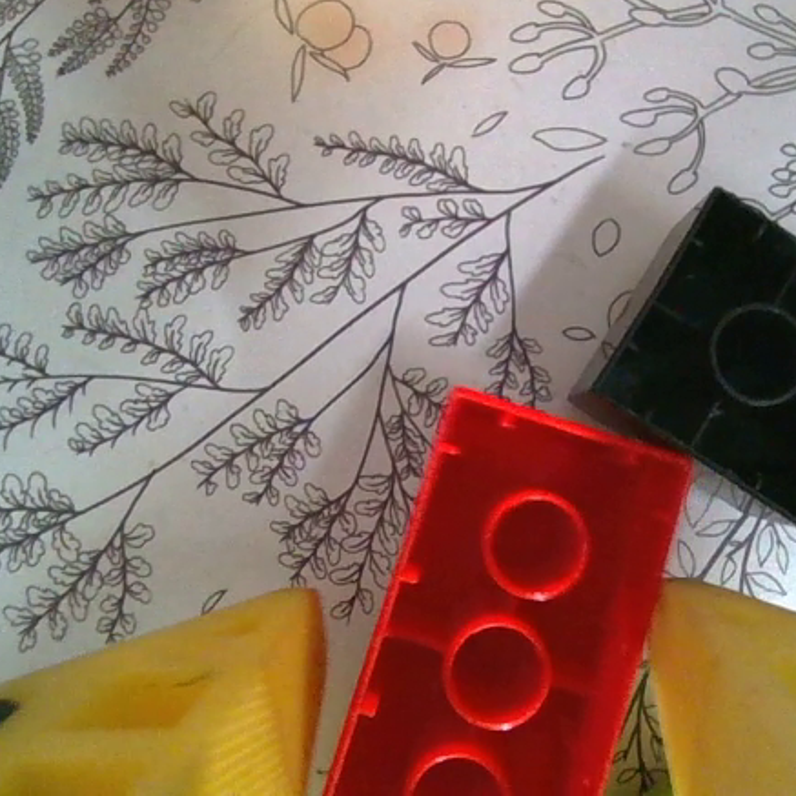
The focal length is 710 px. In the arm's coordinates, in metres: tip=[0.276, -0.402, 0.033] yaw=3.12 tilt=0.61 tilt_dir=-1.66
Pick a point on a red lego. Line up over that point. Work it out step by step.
Red lego: at (514, 634)
Where the gripper would land: (488, 619)
Gap right in the picture ≈ 0.002 m
Gap up in the picture ≈ -0.001 m
Picture right, in the arm's axes = (cos(yaw), sin(yaw)) = (cos(3.12), sin(3.12)) = (-1.000, 0.022)
Picture up, in the arm's axes = (-sin(yaw), cos(yaw)) = (-0.022, -1.000)
Move = gap right · picture right + gap up · picture up = 0.002 · (-1.000, 0.022) + (-0.001) · (-0.022, -1.000) = (-0.002, 0.001) m
New position = tip + move = (0.276, -0.402) + (-0.002, 0.001) = (0.274, -0.401) m
Length of the move = √((-0.002)² + 0.001²) = 0.002 m
Already lined up (within 0.02 m)? 0.002 < 0.02, so yes
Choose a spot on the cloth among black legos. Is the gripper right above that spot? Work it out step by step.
Cloth among black legos: at (432, 122)
Where the gripper would land: (488, 619)
Gap right in the picture ≈ -0.008 m
Gap up in the picture ≈ 0.075 m
Picture right, in the arm's axes = (cos(yaw), sin(yaw)) = (cos(3.12), sin(3.12)) = (-1.000, 0.022)
Picture up, in the arm's axes = (-sin(yaw), cos(yaw)) = (-0.022, -1.000)
Move = gap right · picture right + gap up · picture up = -0.008 · (-1.000, 0.022) + 0.075 · (-0.022, -1.000) = (0.006, -0.075) m
New position = tip + move = (0.276, -0.402) + (0.006, -0.075) = (0.282, -0.477) m
Length of the move = √(0.006² + (-0.075)²) = 0.075 m
Lined up (within 0.02 m)? 0.075 ≥ 0.02, so no
